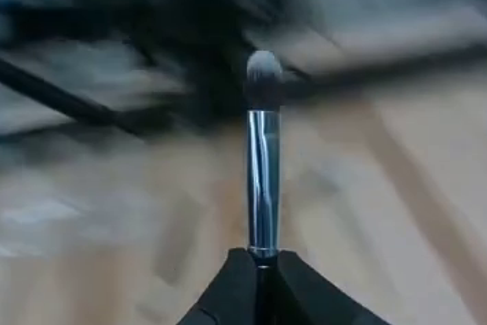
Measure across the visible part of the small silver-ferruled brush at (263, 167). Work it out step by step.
Actual size ≈ 4.7 cm
Edge pixels: (263, 51), (263, 258)
Size in the image = 258 − 51 = 207 px
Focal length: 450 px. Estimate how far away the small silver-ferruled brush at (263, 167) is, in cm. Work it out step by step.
Depth = focal length × actual size / size in the image = 450 × 4.7 / 207 = 10.2 cm
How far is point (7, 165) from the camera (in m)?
0.555
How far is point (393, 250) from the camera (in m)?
0.369
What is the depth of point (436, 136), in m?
0.472
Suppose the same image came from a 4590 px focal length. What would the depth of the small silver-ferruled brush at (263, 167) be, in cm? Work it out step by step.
Depth = focal length × actual size / size in the image = 4590 × 4.7 / 207 = 104.2 cm
